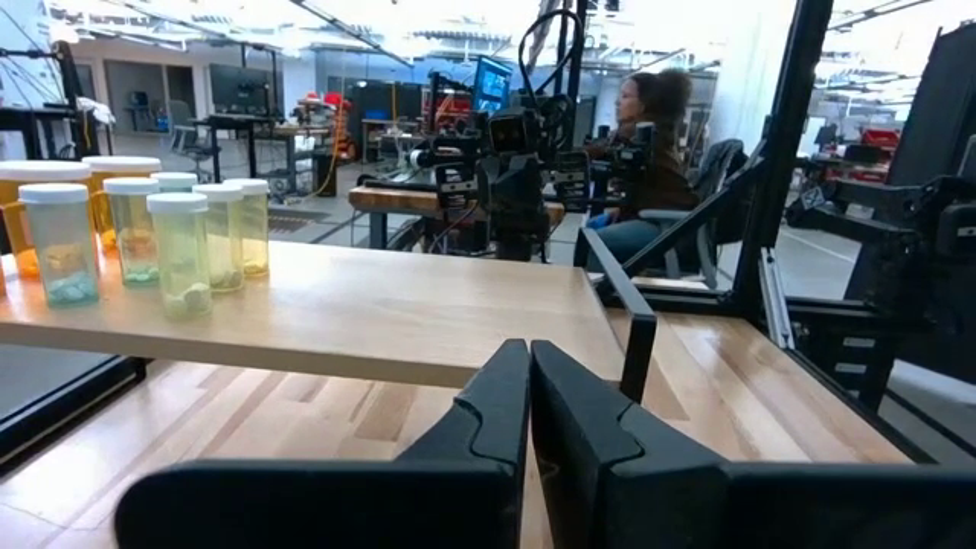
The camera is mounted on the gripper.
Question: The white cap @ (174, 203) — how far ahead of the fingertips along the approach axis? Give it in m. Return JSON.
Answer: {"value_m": 0.148}

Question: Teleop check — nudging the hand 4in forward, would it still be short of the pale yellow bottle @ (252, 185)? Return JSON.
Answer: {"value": true}

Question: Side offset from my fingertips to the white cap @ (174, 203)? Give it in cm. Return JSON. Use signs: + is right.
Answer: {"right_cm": -17.1}

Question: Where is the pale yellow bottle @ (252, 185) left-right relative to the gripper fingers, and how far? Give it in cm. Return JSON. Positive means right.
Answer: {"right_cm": -16.3}

